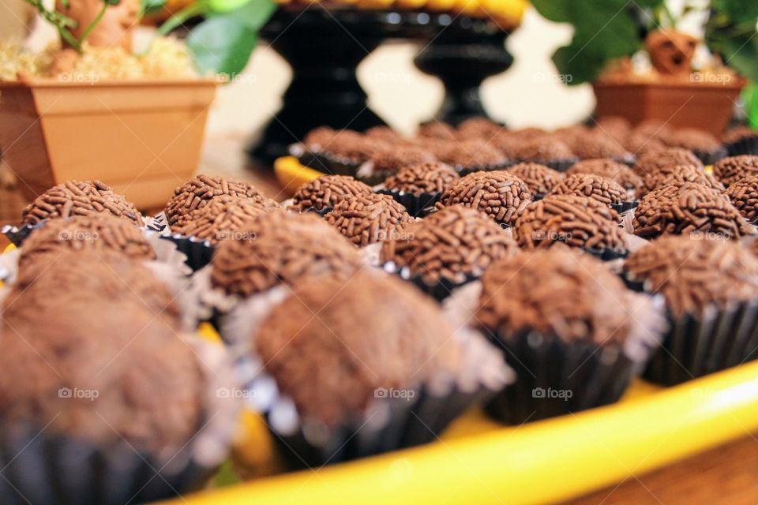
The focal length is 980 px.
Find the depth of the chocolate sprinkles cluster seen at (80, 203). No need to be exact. 233mm
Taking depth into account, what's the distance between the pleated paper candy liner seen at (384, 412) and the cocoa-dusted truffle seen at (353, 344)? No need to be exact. 13mm
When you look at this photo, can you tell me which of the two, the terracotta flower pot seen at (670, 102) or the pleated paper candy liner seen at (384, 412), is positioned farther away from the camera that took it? The terracotta flower pot
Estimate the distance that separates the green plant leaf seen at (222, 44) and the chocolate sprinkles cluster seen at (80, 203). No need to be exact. 169mm
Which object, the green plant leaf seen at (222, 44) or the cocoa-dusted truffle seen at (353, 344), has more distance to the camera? The green plant leaf
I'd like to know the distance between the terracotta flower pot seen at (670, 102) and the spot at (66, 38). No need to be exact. 286mm
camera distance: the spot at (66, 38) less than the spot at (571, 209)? No
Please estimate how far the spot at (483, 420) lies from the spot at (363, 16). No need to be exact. 252mm
